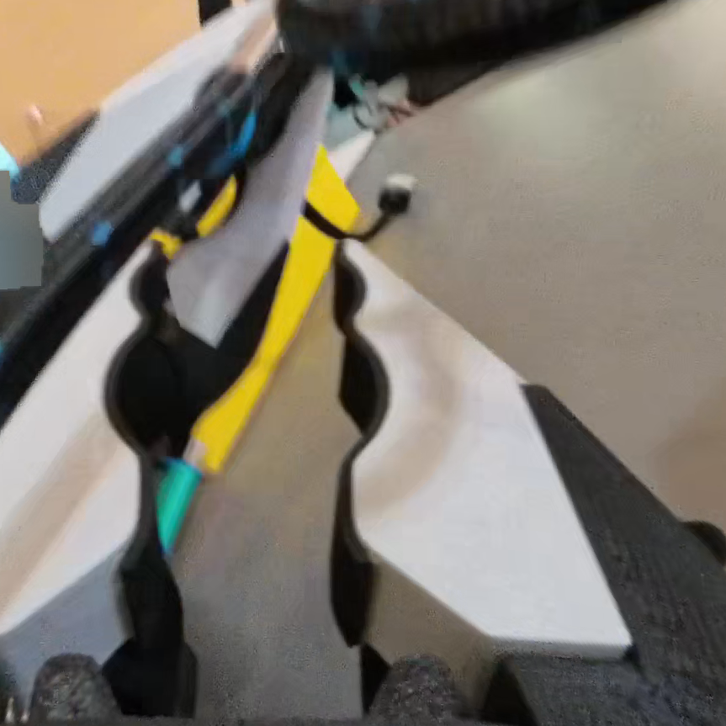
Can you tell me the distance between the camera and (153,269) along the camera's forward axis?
0.118m

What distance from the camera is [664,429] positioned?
0.208m

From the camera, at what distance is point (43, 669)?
59mm

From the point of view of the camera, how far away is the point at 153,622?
0.252 metres

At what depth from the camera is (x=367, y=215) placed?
1.675 ft

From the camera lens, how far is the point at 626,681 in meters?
0.067
